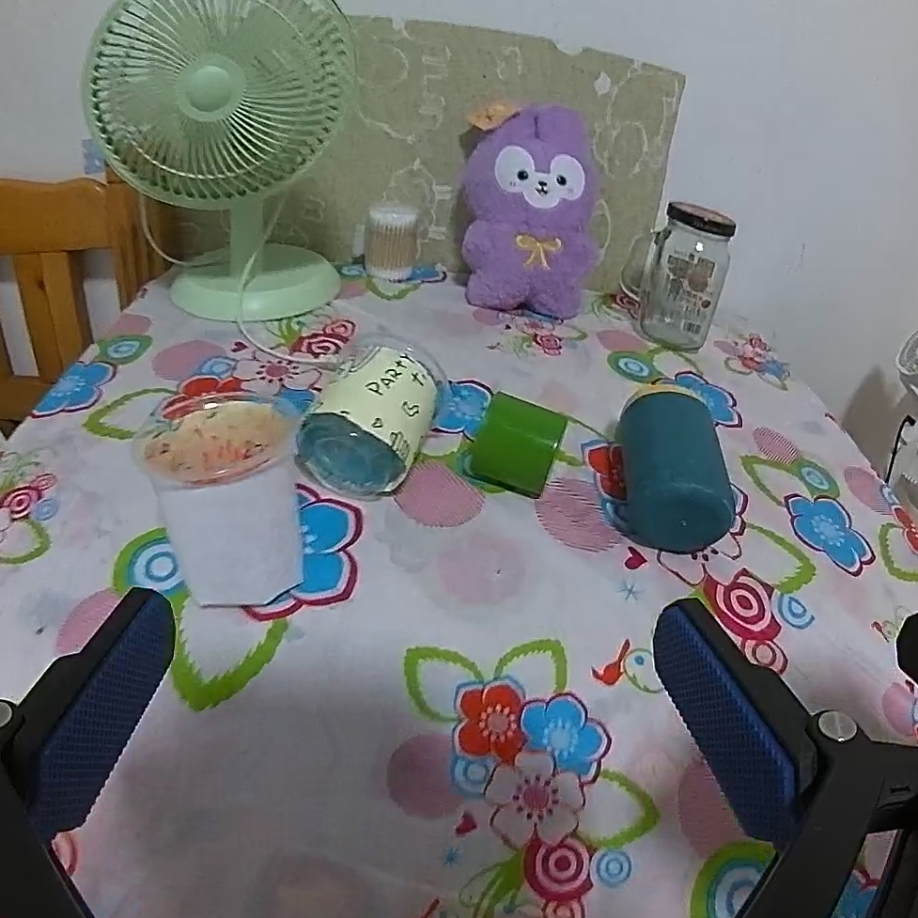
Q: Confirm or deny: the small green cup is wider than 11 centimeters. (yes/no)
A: No
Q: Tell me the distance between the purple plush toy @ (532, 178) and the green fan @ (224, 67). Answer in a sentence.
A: As the crow flies, the purple plush toy @ (532, 178) to the green fan @ (224, 67) is 30.8 centimeters.
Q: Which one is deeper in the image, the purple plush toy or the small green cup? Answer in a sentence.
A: Comparing the purple plush toy and the small green cup, the more distant object is the purple plush toy.
